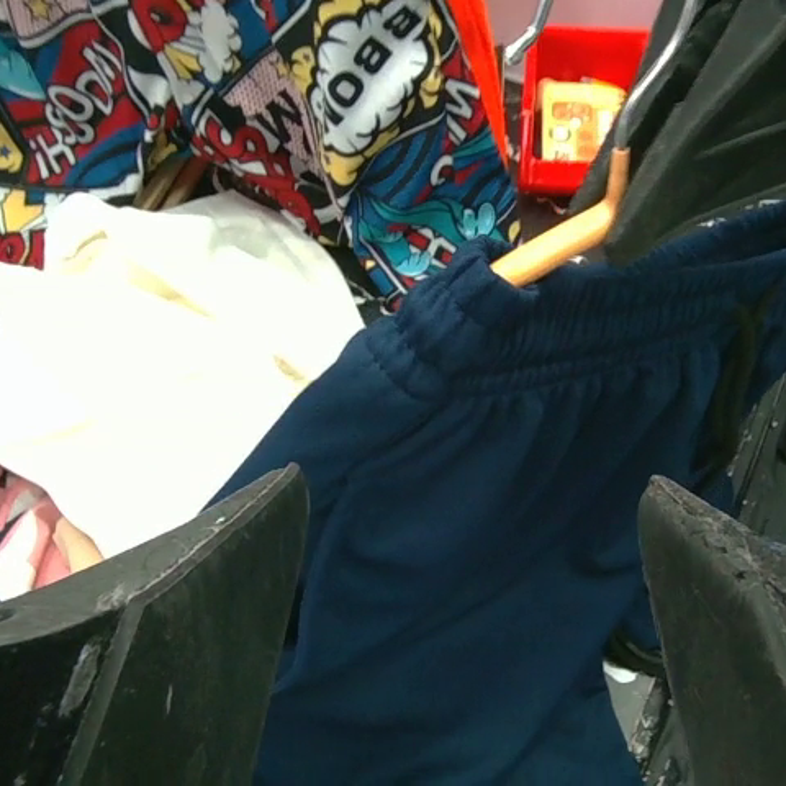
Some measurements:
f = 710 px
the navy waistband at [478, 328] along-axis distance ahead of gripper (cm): 5.9
